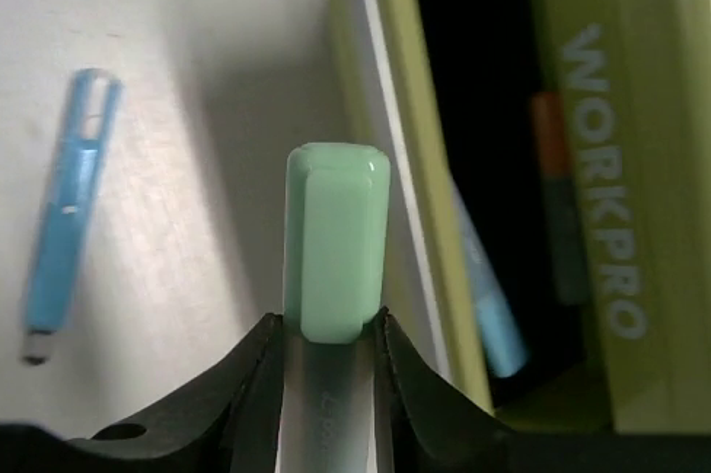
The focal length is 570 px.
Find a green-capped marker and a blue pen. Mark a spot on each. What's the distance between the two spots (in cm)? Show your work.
Green-capped marker: at (337, 255), depth ≈ 13.2 cm
Blue pen: at (66, 233), depth ≈ 26.4 cm
Difference across the image ≈ 13.1 cm
Depth difference = 26.4 - 13.2 = 13.2 cm
Total distance = √(difference across the image² + depth difference²) = √(13.1² + 13.2²) = 18.6 cm
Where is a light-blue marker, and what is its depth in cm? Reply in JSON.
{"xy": [497, 320], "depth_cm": 28.2}
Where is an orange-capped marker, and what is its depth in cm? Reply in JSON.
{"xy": [554, 146], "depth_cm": 27.9}
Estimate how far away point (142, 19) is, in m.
0.286
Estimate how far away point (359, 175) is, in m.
0.127
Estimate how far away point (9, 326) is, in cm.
26.1
